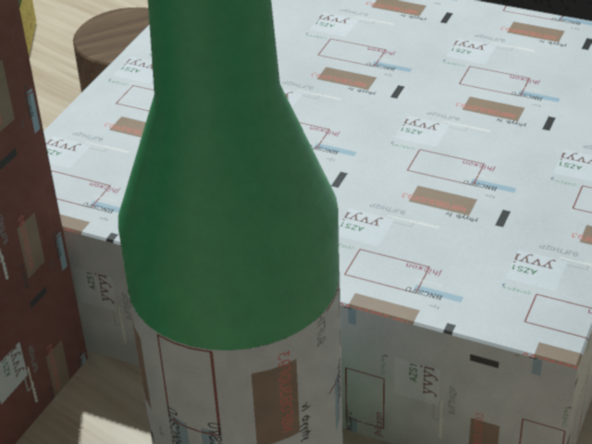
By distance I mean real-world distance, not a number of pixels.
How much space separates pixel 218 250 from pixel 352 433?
0.166 meters

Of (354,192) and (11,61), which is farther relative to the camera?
(354,192)

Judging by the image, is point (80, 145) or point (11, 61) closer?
point (11, 61)

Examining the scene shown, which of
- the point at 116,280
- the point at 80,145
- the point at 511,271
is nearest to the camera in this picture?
the point at 511,271

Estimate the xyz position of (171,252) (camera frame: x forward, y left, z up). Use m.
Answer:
(0.322, 0.032, -0.008)

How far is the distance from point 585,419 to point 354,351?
95 millimetres

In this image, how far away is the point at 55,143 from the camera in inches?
19.71

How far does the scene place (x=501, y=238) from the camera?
44.7cm

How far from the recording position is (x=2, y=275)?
1.402 feet

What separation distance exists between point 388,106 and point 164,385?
0.197 metres

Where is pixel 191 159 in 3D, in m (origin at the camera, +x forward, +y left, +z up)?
(0.311, 0.026, 0.015)

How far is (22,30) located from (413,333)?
16.0 cm

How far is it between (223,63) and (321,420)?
0.123 metres

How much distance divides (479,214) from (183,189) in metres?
0.171

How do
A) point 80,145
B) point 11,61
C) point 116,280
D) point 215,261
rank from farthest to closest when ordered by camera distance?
point 80,145
point 116,280
point 11,61
point 215,261

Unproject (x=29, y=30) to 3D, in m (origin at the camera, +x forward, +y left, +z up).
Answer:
(0.673, 0.142, 0.101)

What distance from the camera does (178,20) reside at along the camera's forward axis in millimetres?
292

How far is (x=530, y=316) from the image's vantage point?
0.416 m

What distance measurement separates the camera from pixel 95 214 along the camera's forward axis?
46.6 cm

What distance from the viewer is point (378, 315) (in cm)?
42.0

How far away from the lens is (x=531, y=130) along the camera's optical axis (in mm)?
497

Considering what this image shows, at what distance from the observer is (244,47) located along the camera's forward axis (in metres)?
0.297

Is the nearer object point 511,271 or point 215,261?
point 215,261
